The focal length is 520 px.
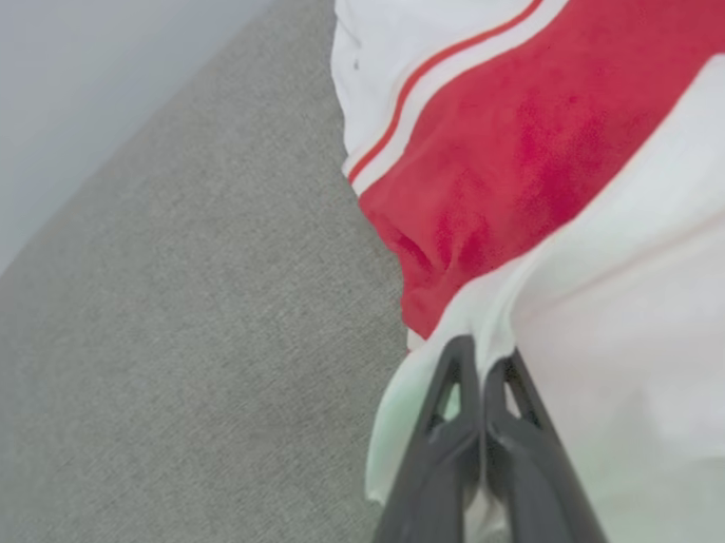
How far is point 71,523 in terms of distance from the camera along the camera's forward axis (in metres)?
0.29

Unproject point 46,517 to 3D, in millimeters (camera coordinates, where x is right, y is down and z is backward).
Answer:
(-160, 127, -302)

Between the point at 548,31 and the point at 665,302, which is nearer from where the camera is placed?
the point at 665,302

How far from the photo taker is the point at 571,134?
16.2 cm

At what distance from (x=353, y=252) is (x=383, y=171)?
0.04 m

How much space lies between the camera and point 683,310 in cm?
12.7

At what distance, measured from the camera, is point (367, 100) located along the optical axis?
213 mm

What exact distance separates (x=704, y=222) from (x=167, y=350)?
0.24m

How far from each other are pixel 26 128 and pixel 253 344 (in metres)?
0.31

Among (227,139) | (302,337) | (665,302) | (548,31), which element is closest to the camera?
(665,302)

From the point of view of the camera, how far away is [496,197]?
17.3cm

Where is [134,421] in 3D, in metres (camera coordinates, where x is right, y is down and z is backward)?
(-0.106, 0.072, -0.276)

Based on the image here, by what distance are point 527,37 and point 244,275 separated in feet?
0.52

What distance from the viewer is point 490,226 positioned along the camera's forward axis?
0.17 m

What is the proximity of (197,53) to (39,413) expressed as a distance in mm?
270

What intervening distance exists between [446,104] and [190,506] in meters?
0.20

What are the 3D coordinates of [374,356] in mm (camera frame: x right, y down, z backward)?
(5, 33, -205)

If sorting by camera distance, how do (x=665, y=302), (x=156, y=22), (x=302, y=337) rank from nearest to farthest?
(x=665, y=302) → (x=302, y=337) → (x=156, y=22)

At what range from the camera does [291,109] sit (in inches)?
10.16

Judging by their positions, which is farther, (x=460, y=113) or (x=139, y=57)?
(x=139, y=57)

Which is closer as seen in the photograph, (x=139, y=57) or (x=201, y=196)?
(x=201, y=196)

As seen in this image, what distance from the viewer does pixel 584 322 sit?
0.444ft

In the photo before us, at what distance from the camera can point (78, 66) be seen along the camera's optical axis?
41.0 centimetres
